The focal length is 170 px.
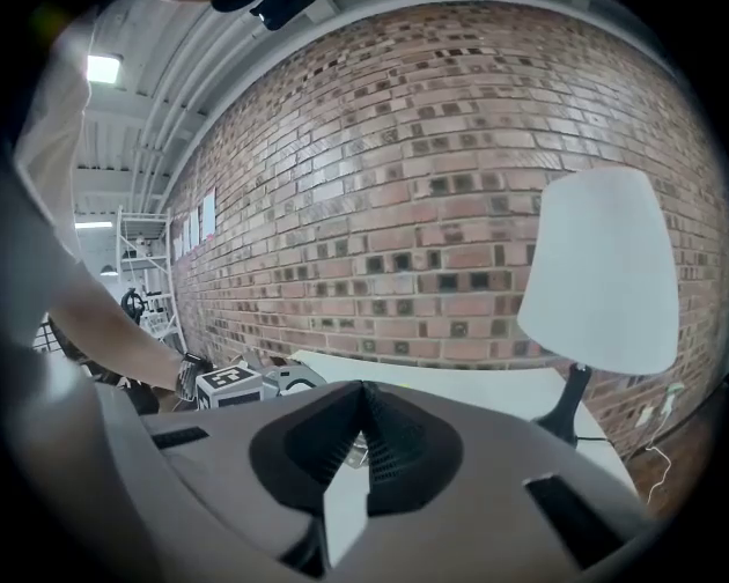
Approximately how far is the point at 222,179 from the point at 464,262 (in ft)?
3.906

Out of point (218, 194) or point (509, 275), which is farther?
point (218, 194)

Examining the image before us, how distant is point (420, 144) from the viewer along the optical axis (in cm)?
35.8

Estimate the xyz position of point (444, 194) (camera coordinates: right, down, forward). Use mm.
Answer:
(191, -229, 364)

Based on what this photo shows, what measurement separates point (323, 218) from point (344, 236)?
0.093 metres

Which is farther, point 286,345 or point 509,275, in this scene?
point 286,345

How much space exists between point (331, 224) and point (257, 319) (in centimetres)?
53.4

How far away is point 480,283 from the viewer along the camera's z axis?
0.364 metres

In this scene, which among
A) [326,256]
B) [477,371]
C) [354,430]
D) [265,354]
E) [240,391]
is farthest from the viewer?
[265,354]

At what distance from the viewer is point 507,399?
25.5 centimetres

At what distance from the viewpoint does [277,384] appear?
0.646 ft

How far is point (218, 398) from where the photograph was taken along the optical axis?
12.8cm

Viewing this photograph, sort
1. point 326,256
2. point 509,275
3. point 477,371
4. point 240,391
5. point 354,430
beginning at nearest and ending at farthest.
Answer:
1. point 354,430
2. point 240,391
3. point 509,275
4. point 477,371
5. point 326,256

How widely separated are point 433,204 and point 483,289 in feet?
0.768

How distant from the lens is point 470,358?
1.290 feet

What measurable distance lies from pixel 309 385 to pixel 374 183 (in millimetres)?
485

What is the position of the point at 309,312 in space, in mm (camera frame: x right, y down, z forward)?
(-184, 72, 570)

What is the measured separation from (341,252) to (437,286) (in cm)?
27.5

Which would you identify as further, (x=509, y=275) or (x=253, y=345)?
(x=253, y=345)

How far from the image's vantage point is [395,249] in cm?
43.3

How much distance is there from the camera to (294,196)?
52.5 centimetres

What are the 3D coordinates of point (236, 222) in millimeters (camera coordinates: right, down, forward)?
(-590, -318, 672)

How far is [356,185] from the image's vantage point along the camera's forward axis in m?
0.441
